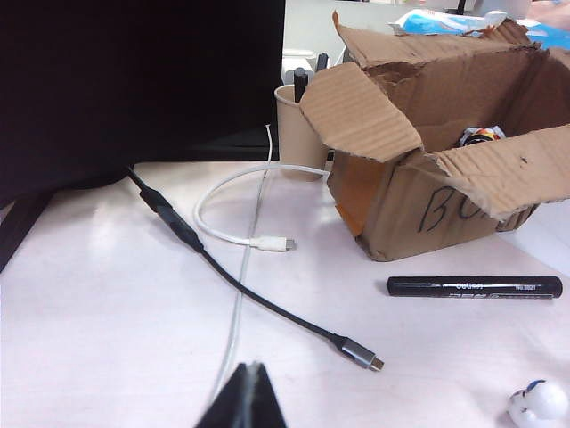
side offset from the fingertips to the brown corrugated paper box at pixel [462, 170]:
Right by 0.111 m.
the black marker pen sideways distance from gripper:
Right by 0.151 m.
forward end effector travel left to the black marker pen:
0.189 m.
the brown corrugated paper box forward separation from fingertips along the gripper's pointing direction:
0.164 m.
